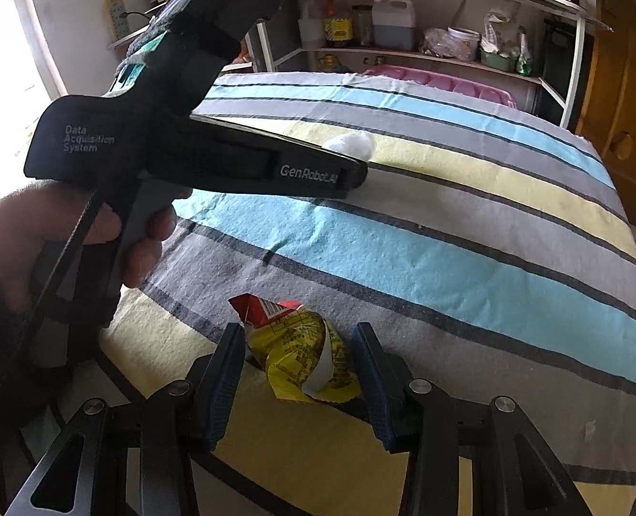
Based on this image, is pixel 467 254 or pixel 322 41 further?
pixel 322 41

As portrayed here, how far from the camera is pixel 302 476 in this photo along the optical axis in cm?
9.0

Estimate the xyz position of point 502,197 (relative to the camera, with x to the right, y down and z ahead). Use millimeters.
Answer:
(127, -41, 171)

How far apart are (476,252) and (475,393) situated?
3.04 inches

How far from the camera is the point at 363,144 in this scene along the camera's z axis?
189 millimetres

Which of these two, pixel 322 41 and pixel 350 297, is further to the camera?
pixel 322 41

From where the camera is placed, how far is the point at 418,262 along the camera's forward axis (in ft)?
0.482

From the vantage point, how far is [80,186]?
0.197 ft

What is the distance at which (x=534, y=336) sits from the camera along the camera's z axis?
0.365ft

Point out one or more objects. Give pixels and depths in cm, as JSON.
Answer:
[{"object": "plastic wrap", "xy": [353, 143], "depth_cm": 18.7}]

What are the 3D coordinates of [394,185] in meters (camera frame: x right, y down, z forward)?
(0.051, -0.047, 0.187)

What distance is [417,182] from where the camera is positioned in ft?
0.616

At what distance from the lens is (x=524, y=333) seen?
113mm

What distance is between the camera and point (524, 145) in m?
0.212

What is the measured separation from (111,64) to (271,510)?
1483 mm

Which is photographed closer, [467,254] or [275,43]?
[467,254]

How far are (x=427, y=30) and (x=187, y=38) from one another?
1161 mm
